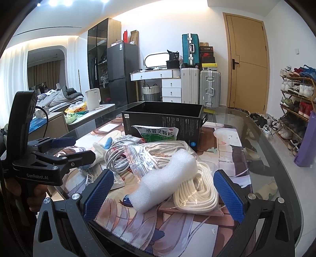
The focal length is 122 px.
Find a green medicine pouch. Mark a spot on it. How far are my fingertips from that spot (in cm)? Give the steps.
Where the fingertips would meet: at (164, 170), depth ≈ 12.9 cm
Green medicine pouch: at (158, 134), depth ≈ 22.6 cm
Forward = object depth - fingertip depth = 22.6 - 12.9 = 9.7 cm
Right of the fingertips ≈ -1.2 cm
Down from the fingertips ≈ -4.1 cm
Distance = √(forward² + right² + down²) = √(9.7² + (-1.2)² + (-4.1)²) = 10.6 cm
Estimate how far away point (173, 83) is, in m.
1.923
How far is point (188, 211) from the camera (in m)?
0.118
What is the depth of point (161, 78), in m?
1.939
